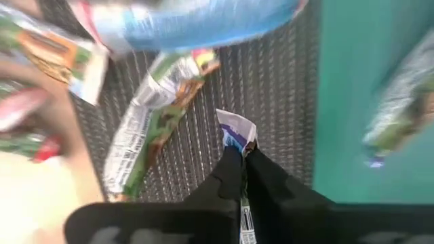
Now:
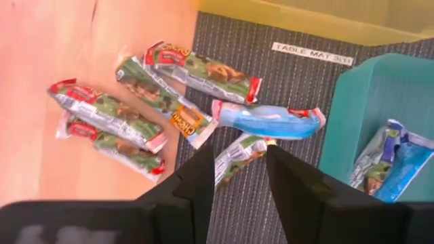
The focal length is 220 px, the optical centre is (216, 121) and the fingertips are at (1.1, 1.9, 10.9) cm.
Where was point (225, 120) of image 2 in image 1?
[112, 39]
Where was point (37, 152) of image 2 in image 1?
out of view
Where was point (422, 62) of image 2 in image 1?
out of view
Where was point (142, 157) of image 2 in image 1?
[7, 139]
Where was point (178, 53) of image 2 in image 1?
out of view
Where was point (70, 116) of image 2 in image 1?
out of view
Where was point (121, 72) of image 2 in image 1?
out of view
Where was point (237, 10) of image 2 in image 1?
out of view
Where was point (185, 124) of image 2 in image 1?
[50, 67]
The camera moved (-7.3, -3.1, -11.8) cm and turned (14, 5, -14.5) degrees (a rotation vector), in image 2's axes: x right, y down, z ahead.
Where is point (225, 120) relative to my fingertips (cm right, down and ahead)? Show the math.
In image 1: (112, 39)
Lens distortion: small
Without the rotation = (112, 39) rotated by (-14, -5, 14.5) degrees = (113, 69)
Parallax in x = 113 - 225 = -112 px
Pixels from centre = 113 - 216 = -103 px
Depth = (focal length × move right - pixels from centre × move ahead) / parallax = (220 × (-7.3) - (-103) × (-11.8)) / (-112) = (-1606 - 1215.4) / (-112) = -2821.4 / (-112) = 25.2 cm
Right of the camera = (x - centre x) × depth / focal length = (225 - 216) × 25.2 / 220 = 1.0 cm
Down from the camera = (y - centre y) × depth / focal length = (120 - 121) × 25.2 / 220 = -0.1 cm
From the fingertips = (right, down, depth) - fingertips = (1.0, -0.1, 25.2) - (1.1, 1.9, 10.9) = (-0.1, -2.0, 14.3) cm
Is that point where the fingertips would close? no
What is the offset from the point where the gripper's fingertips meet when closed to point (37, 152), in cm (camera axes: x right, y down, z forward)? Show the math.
In image 1: out of view, so can't triangulate
Estimated depth ≈ 25.9 cm
Right of the camera ≈ -21.3 cm
Down from the camera ≈ 3.6 cm
From the fingertips = (right, down, depth) - fingertips = (-21.3, 3.6, 25.9) - (1.1, 1.9, 10.9) = (-22.4, 1.7, 15.0) cm
Is that point where the fingertips would close? no
